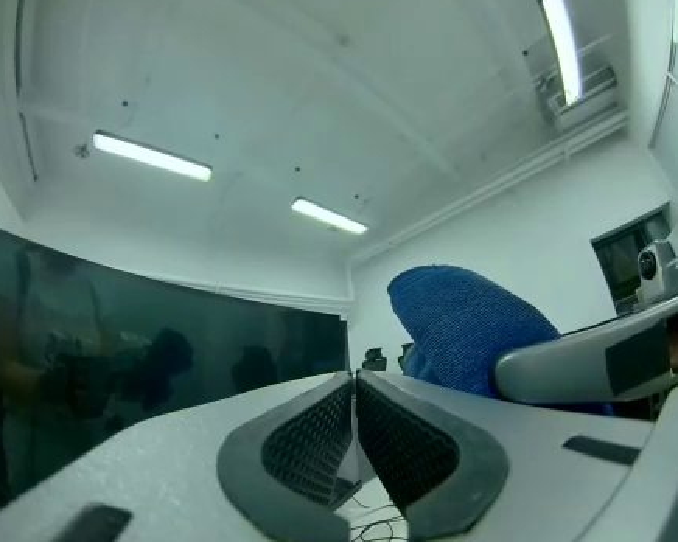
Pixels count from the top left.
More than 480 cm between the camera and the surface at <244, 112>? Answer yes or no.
No.
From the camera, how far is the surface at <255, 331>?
About 31.4 cm.
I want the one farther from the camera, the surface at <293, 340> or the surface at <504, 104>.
The surface at <504, 104>.
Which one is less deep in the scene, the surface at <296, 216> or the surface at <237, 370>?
The surface at <237, 370>.
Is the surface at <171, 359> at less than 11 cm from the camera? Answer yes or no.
No.
